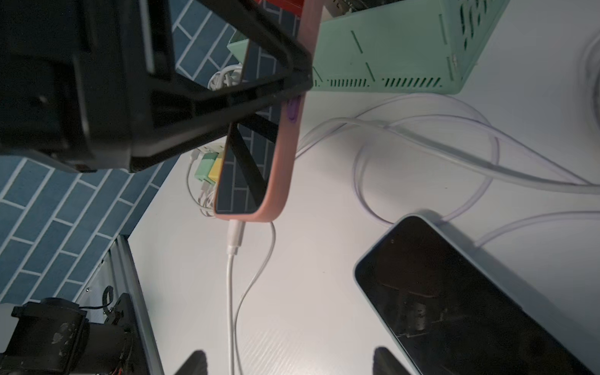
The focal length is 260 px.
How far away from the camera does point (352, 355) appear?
193 mm

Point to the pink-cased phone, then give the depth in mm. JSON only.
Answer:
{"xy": [284, 160], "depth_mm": 125}

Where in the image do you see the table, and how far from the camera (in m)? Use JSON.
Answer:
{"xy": [309, 332], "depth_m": 0.220}

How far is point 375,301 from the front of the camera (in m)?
0.190

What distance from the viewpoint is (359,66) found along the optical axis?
280mm

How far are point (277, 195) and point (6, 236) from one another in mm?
640

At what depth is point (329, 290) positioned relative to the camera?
227 millimetres

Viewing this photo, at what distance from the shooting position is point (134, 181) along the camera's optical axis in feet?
1.820

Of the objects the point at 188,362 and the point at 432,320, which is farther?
the point at 432,320

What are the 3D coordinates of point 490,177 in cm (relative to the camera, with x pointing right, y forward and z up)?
(13.8, 19.9, 0.6)

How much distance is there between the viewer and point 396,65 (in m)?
0.253

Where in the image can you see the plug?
(234, 235)

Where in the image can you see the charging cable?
(231, 300)

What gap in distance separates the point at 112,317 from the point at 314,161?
1.346ft

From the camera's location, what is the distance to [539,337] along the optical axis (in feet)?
0.451

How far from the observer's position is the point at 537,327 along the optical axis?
0.139m

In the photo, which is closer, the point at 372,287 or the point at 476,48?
the point at 372,287

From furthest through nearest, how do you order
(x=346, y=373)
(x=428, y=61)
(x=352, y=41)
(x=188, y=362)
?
1. (x=352, y=41)
2. (x=428, y=61)
3. (x=346, y=373)
4. (x=188, y=362)

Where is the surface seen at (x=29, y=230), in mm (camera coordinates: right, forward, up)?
(-533, 464, -79)

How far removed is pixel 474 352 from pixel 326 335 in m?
0.104

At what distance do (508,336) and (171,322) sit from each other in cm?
36.2
